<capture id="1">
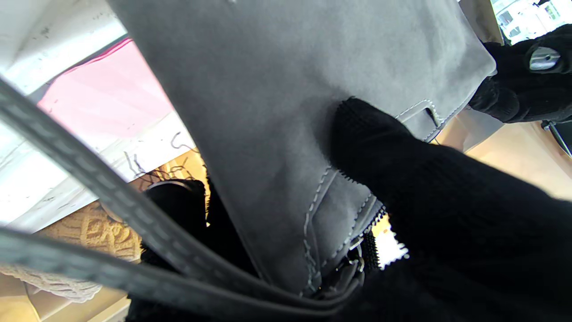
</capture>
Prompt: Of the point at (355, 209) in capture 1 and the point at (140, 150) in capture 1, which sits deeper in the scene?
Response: the point at (140, 150) in capture 1

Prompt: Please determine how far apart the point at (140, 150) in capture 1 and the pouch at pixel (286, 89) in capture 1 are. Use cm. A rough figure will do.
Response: 35 cm

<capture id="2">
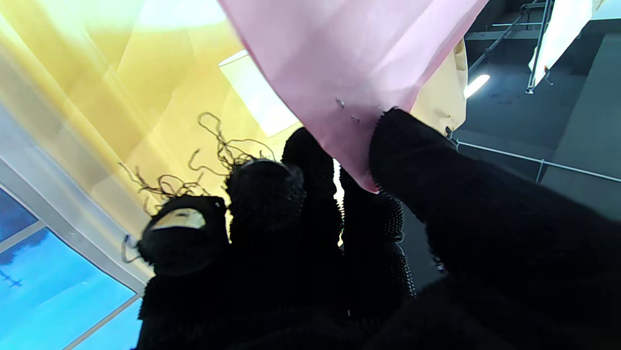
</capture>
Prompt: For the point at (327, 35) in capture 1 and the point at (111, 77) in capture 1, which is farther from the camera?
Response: the point at (111, 77) in capture 1

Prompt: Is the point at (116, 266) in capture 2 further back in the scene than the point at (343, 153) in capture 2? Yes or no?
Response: yes

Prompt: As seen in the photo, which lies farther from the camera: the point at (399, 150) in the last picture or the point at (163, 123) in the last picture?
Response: the point at (163, 123) in the last picture

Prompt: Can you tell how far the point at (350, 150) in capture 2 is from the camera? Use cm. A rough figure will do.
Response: 10 cm

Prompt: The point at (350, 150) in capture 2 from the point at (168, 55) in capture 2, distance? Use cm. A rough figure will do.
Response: 41 cm

